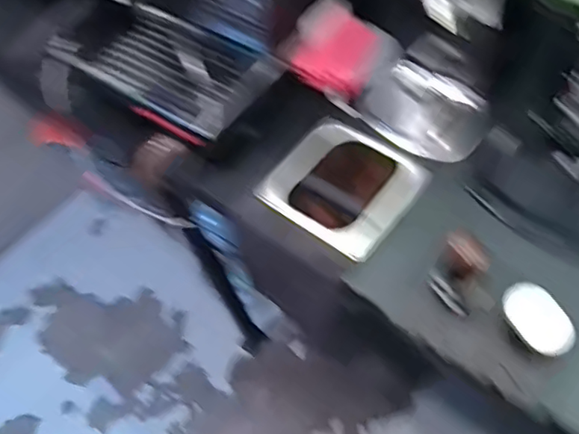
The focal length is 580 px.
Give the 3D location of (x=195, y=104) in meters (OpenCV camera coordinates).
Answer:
(-0.128, -0.155, 0.808)

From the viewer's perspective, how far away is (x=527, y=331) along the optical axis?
61.1 cm

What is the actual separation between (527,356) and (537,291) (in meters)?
0.075

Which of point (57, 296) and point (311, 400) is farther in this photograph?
point (57, 296)

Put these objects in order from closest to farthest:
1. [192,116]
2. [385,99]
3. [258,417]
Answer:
[192,116] → [385,99] → [258,417]

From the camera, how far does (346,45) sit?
91.0 centimetres

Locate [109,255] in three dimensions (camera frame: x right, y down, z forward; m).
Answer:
(-0.578, 0.121, 1.957)

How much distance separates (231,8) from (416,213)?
0.381m

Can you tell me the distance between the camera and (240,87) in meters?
0.836

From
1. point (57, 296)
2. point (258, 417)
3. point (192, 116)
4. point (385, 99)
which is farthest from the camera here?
point (57, 296)

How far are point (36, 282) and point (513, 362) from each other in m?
1.659

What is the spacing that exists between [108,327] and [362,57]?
1.306m

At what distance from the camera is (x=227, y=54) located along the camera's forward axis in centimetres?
83.3

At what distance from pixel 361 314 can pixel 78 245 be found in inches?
37.71

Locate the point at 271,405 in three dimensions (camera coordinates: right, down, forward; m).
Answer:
(-0.046, 0.523, 1.659)

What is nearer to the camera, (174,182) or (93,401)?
(174,182)

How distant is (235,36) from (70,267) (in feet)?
4.384

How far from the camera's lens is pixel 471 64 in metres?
0.875

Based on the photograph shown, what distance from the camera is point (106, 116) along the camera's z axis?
1766 millimetres

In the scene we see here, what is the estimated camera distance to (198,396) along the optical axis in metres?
1.654

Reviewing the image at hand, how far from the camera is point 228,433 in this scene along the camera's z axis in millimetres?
1630

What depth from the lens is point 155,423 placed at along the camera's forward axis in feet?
5.393
